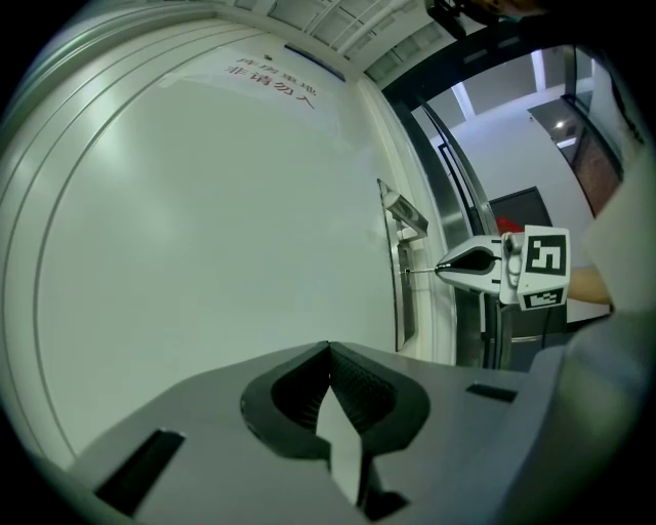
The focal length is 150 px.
I need the actual distance from the spot at (342, 140) to the key @ (420, 270), not the on-screen one.
A) 19.6 cm
B) 49.0 cm
C) 31.0 cm
D) 77.5 cm
=> C
Find the distance between the spot at (342, 140) and the camera.
A) 9.4 cm
B) 15.7 cm
C) 44.2 cm
D) 26.4 cm
=> D
Which would the camera see as farther away: the key @ (420, 270) or the spot at (396, 320)?
A) the spot at (396, 320)
B) the key @ (420, 270)
=> B
the depth at the spot at (449, 334)?
A) 102.7 cm
B) 15.1 cm
C) 28.6 cm
D) 54.2 cm
=> C
which is deeper the spot at (229, 359) or the spot at (363, 246)
A) the spot at (229, 359)
B) the spot at (363, 246)
=> B
Does the camera see the spot at (244, 303) at a greater distance than the spot at (439, 221)?
A) No
B) Yes
=> A
Now find how far the spot at (439, 221) is from the spot at (396, 320).
A) 48.4 cm
B) 75.4 cm
C) 31.1 cm
=> C
